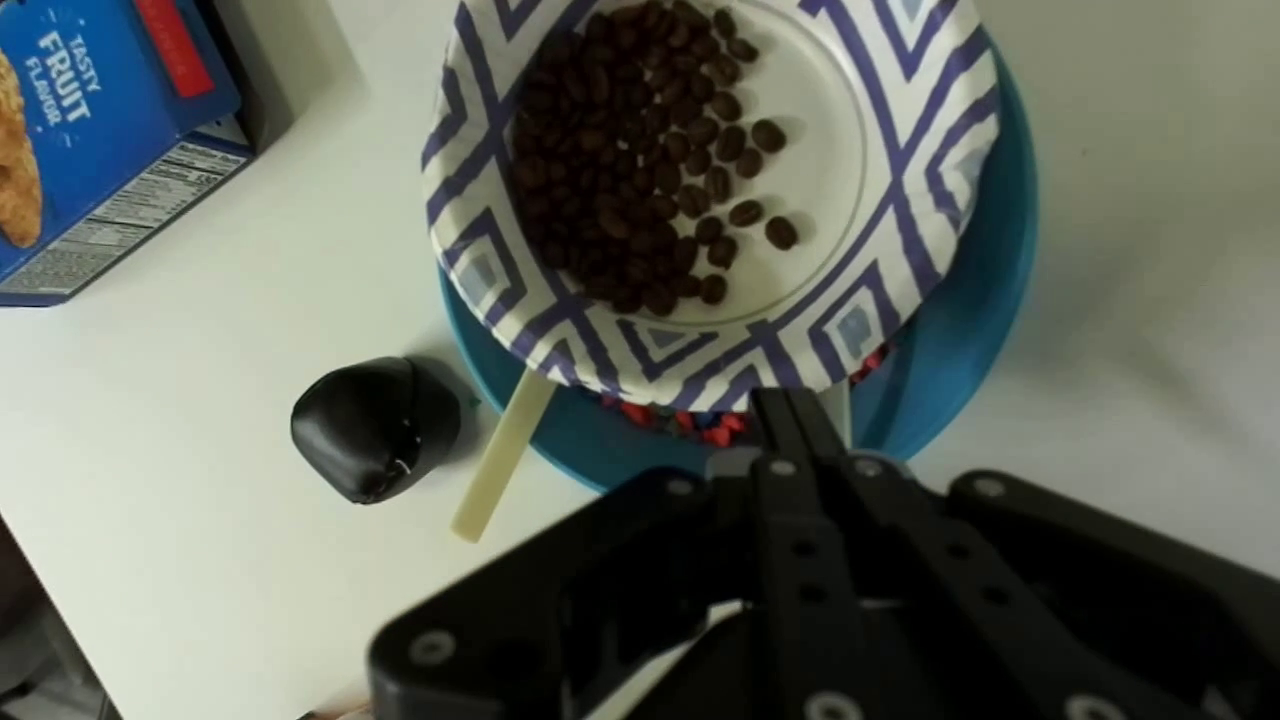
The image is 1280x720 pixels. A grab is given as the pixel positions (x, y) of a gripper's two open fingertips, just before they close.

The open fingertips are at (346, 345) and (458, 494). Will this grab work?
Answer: Yes

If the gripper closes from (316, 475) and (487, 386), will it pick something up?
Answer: Yes

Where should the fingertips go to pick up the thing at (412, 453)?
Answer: [[374, 335], [419, 517]]

